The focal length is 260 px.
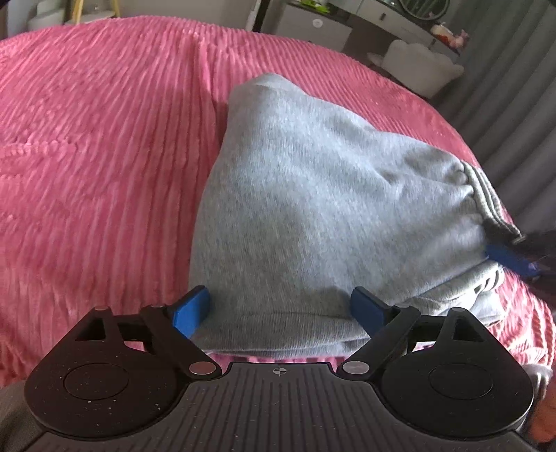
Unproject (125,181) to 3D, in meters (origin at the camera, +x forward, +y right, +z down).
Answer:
(0.198, -0.134, -0.045)

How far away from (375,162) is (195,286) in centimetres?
18.1

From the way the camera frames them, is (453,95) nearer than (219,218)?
No

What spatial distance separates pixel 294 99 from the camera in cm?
21.5

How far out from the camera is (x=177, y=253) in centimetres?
18.7

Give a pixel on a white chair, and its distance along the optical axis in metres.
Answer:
[423,66], 1.052 metres

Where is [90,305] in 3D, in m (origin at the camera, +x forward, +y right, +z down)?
(0.142, -0.131, 0.051)

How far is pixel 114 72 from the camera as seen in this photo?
0.274 m

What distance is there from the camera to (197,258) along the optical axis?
146mm

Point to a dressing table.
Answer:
(399, 21)

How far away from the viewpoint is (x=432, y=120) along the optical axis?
0.566 metres

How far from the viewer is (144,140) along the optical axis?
0.226 meters

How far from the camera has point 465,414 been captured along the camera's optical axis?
0.037m

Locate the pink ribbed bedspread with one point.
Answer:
[104,156]

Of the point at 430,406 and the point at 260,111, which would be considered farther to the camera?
the point at 260,111

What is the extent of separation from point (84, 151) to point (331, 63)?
1.798ft

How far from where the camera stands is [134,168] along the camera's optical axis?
0.676 ft

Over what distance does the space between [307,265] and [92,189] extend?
19.2cm

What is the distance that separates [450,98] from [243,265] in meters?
1.805

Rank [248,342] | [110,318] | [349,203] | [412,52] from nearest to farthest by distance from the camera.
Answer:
[110,318] → [248,342] → [349,203] → [412,52]
